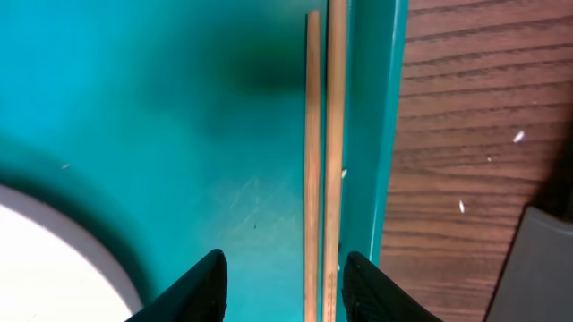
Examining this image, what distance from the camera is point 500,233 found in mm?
149

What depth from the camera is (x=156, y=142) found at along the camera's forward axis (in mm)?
131

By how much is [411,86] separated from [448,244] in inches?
3.42

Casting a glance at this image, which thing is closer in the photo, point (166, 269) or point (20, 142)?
point (20, 142)

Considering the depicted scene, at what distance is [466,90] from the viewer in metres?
0.124

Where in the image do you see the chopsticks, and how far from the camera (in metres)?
[334,152], 0.129 metres

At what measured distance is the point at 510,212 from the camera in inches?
5.68

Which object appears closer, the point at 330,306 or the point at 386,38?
the point at 386,38

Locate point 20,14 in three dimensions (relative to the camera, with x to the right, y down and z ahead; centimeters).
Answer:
(-10.3, -5.7, 11.2)

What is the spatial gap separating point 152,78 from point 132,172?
1.79 inches

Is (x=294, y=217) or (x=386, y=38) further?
(x=294, y=217)

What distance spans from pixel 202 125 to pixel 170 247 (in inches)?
2.69

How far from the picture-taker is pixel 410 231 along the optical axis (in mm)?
149

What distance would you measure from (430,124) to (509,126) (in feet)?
0.119

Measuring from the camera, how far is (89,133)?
12.9cm

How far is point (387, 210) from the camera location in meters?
0.145

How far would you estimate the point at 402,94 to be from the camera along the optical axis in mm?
125

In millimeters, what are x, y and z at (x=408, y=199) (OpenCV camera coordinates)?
(61, 20, 143)
